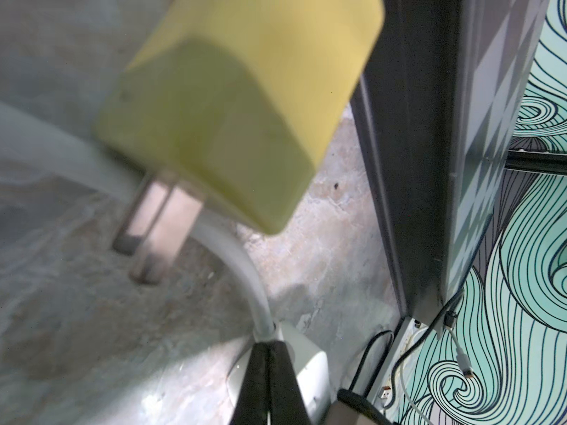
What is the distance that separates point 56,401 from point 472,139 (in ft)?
0.606

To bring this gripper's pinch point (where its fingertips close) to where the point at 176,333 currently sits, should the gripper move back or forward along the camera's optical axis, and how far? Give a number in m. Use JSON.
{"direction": "back", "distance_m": 0.020}

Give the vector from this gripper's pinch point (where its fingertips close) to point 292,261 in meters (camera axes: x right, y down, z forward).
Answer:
(0.011, -0.031, 0.015)

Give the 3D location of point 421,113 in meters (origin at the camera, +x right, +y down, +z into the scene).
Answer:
(0.059, -0.040, 0.109)

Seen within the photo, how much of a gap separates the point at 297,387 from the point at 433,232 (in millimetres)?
139

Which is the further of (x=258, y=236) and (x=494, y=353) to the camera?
(x=494, y=353)

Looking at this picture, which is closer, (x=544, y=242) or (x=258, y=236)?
(x=258, y=236)

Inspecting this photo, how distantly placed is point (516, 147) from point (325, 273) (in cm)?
64.7

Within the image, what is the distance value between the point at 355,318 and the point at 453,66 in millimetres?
158

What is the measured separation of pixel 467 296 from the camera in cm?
60.1

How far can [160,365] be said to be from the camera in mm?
72

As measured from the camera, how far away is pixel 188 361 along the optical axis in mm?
80

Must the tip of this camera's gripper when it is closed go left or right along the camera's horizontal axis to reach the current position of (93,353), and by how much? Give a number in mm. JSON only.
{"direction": "left", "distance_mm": 43}

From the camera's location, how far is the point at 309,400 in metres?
0.113

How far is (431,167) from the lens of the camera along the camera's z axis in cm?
12.9

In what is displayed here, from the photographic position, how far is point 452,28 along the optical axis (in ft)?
0.269

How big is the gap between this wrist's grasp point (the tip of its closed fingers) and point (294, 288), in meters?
0.031

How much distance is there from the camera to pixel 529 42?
0.558 feet

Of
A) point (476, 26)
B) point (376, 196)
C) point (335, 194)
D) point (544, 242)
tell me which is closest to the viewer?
point (476, 26)

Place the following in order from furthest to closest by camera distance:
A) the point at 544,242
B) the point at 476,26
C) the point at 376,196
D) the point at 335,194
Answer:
1. the point at 544,242
2. the point at 376,196
3. the point at 335,194
4. the point at 476,26

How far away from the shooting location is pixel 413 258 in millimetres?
195

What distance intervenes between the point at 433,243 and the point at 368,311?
7.3 centimetres

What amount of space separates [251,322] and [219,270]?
0.033m

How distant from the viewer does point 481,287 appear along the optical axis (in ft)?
1.940

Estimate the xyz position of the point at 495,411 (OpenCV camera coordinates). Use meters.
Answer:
(0.450, 0.399, 0.538)

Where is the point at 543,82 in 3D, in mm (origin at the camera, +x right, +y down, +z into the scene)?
(395, -186, 399)
